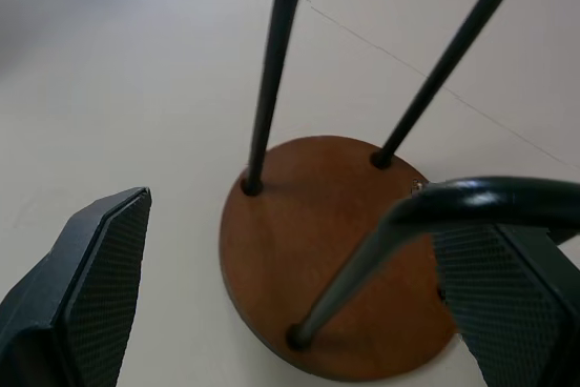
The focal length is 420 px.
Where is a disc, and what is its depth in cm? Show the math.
Location: (289, 237)
Edge pixels: (306, 138), (354, 380)
Size in pixels = sqrt((354 - 306)^2 + (380 - 138)^2) = 247 px
Physical size: about 10.2 cm
Depth = focal length * physical size / size in pixels = 420 * 10.2 / 247 = 17.3 cm
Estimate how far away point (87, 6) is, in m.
0.247
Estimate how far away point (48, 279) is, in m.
0.063
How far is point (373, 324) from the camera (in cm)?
15.4
